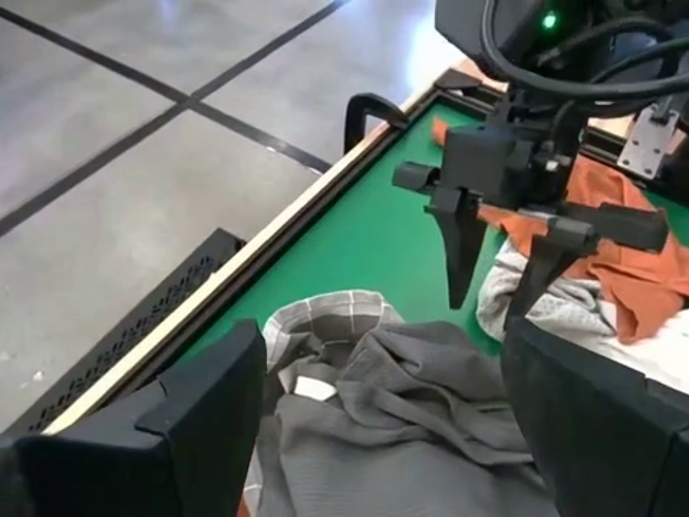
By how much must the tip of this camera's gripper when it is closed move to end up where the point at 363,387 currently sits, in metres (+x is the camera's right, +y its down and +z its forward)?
(0.004, 0.067, 0.206)

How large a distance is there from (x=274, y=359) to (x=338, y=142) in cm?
194.0

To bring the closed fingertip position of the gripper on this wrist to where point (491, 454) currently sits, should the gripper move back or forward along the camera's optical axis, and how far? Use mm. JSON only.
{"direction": "forward", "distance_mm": 175}

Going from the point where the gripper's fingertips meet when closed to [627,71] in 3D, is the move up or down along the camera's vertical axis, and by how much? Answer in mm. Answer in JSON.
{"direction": "up", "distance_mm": 135}

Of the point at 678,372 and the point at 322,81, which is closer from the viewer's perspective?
the point at 678,372

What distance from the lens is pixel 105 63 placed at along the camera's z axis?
252.1 centimetres

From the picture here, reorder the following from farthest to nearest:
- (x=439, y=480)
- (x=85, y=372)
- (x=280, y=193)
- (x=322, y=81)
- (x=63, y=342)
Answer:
(x=322, y=81) > (x=280, y=193) > (x=63, y=342) > (x=85, y=372) > (x=439, y=480)

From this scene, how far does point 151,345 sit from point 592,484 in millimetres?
449

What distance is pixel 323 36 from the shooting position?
2.838 metres

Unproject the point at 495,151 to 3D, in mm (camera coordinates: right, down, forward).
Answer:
(92, -65, 283)

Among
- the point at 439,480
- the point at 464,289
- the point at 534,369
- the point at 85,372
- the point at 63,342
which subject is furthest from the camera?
the point at 63,342

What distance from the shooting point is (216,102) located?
2342mm

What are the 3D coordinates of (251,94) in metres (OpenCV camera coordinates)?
(-0.480, -0.850, 2.406)

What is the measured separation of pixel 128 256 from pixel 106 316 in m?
0.260

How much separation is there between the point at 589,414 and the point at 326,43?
3.018 meters

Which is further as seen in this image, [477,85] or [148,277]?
[148,277]

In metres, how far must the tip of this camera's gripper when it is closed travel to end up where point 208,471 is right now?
0.050

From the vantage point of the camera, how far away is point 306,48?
274.1cm

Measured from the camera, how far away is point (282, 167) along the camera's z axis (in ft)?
6.724

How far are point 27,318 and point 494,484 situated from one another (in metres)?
1.677

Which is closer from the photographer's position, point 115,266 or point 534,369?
point 534,369

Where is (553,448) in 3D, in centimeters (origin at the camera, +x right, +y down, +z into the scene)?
(3.8, 3.5, 8.4)

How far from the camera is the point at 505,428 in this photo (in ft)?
0.970

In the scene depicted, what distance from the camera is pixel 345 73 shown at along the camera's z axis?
257.5 centimetres

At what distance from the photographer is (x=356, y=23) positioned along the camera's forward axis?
2964mm

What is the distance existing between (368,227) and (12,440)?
0.556m

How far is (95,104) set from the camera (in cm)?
228.0
